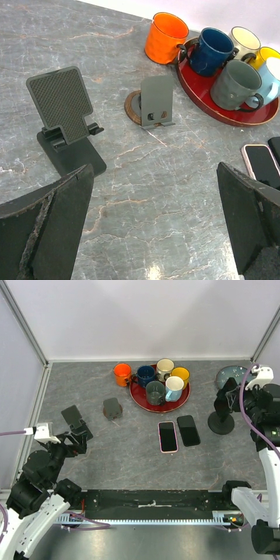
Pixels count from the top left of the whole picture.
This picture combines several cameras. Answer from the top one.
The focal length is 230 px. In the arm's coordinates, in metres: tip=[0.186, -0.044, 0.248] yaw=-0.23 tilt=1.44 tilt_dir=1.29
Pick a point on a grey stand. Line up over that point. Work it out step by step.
Grey stand: pixel (157, 101)
Going straight down, the gripper lands at: (105, 233)
Offset right in the picture ≈ 0.064 m
Offset up in the picture ≈ 0.231 m
Picture right, in the arm's axes = (cos(yaw), sin(yaw)) = (cos(-0.23), sin(-0.23)) = (0.974, -0.228)
Picture up, in the arm's axes = (-sin(yaw), cos(yaw)) = (0.228, 0.974)
Move = offset right × picture right + offset up × picture up = 0.064 × (0.974, -0.228) + 0.231 × (0.228, 0.974) = (0.115, 0.210) m
Target = tip + move = (0.186, -0.044) + (0.115, 0.210) = (0.301, 0.166) m
Distance to move = √(0.115² + 0.210²) = 0.239 m
Lined up to begin with (within 0.02 m)? 0.239 ≥ 0.02, so no
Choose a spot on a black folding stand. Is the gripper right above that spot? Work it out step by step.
Black folding stand: pixel (62, 111)
Going straight down, the gripper lands at: (105, 233)
Offset right in the picture ≈ -0.086 m
Offset up in the picture ≈ 0.127 m
Picture right, in the arm's axes = (cos(yaw), sin(yaw)) = (cos(-0.23), sin(-0.23)) = (0.974, -0.228)
Picture up, in the arm's axes = (-sin(yaw), cos(yaw)) = (0.228, 0.974)
Move = offset right × picture right + offset up × picture up = -0.086 × (0.974, -0.228) + 0.127 × (0.228, 0.974) = (-0.055, 0.143) m
Target = tip + move = (0.186, -0.044) + (-0.055, 0.143) = (0.131, 0.099) m
Distance to move = √((-0.055)² + 0.143²) = 0.153 m
Lined up (within 0.02 m)? 0.153 ≥ 0.02, so no
